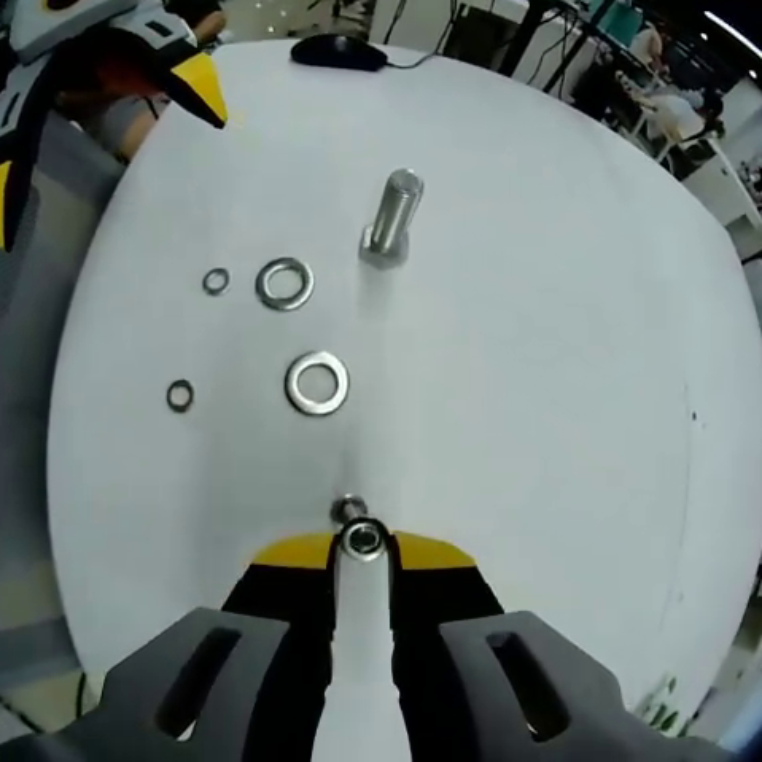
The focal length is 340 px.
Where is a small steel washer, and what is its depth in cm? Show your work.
Pixel: (326, 360)
Opposite edges: (316, 352), (316, 415)
Size in pixels = 415 − 352 = 63 px
Real size ≈ 3.6 cm
Depth = focal length × real size ÷ size in pixels = 340 × 3.6 ÷ 63 = 19.4 cm
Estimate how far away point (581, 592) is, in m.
0.18
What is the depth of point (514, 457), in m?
0.19
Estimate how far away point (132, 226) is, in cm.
19.4
